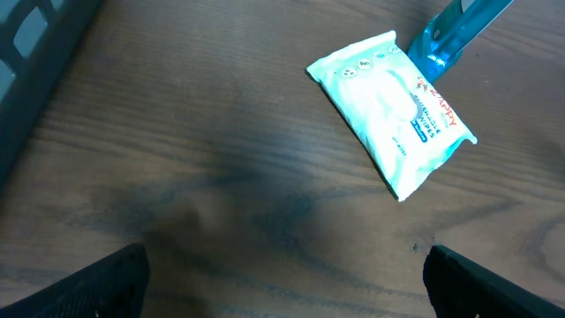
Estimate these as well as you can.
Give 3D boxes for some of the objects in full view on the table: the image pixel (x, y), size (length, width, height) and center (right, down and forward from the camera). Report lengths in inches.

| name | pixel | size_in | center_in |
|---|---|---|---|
| white wet wipes packet | [408, 128] | [4.9, 3.0, 1.6] | [3.3, -1.6, 8.8] |

